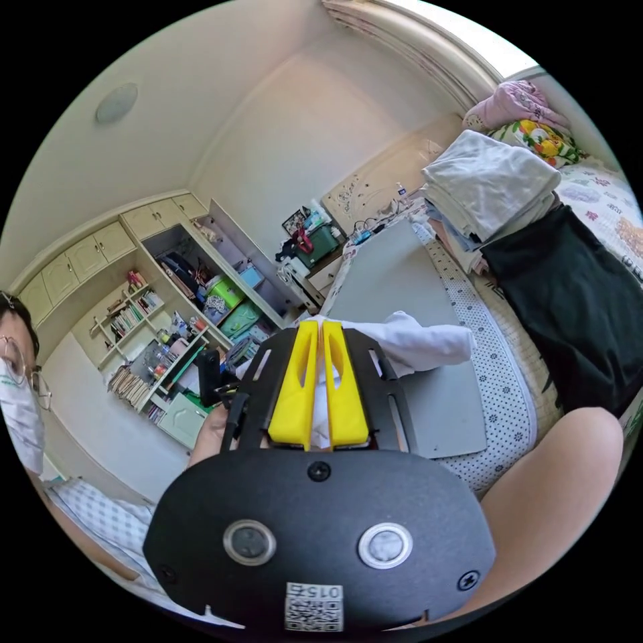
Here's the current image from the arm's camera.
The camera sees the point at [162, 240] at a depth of 3.71 m.
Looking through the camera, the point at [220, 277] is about 4.60 m away.
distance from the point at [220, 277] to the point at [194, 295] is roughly 0.95 m
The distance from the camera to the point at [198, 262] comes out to 4.79 m.
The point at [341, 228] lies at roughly 4.21 m from the camera.
